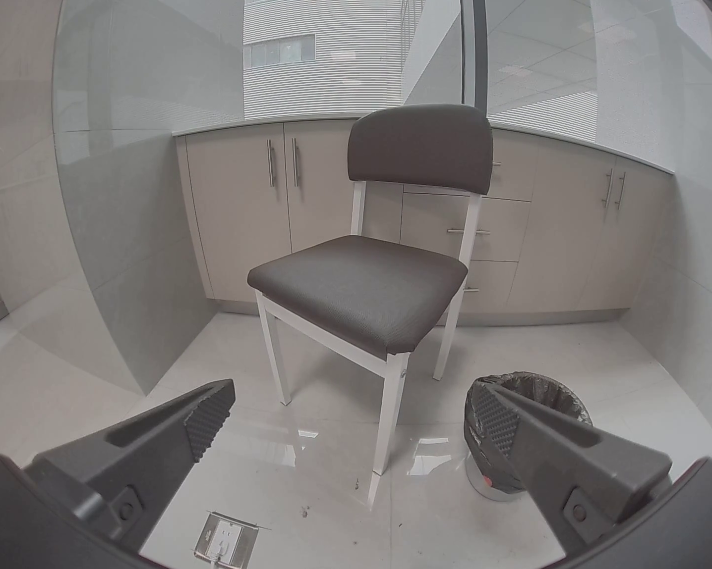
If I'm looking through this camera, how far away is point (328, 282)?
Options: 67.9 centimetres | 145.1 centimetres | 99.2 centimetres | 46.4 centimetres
46.4 centimetres
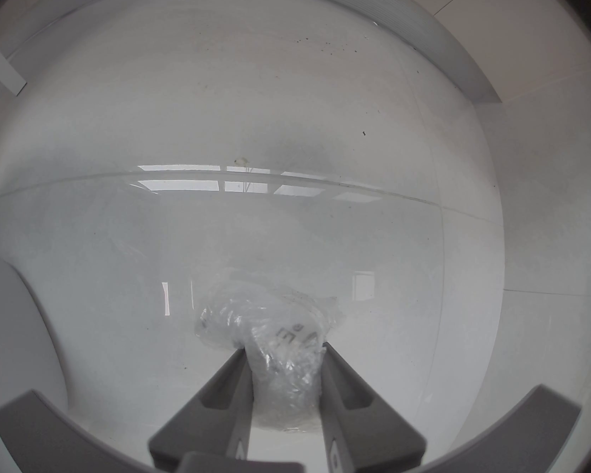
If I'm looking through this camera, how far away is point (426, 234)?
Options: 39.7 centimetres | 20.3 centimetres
20.3 centimetres
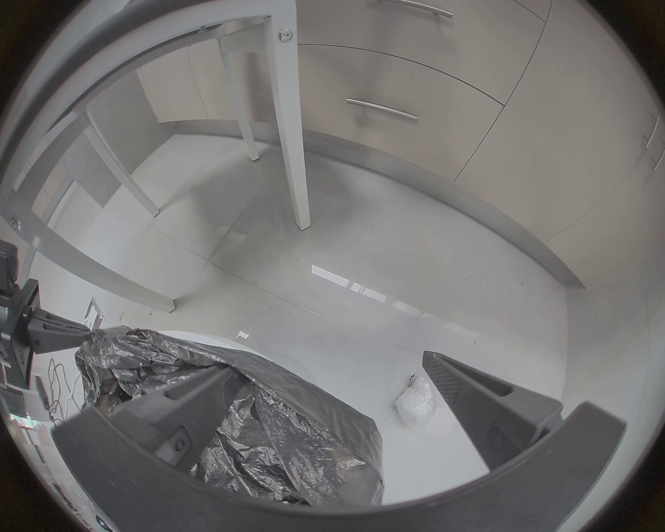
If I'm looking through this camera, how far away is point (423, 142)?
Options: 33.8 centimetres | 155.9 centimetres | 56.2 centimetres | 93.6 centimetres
33.8 centimetres
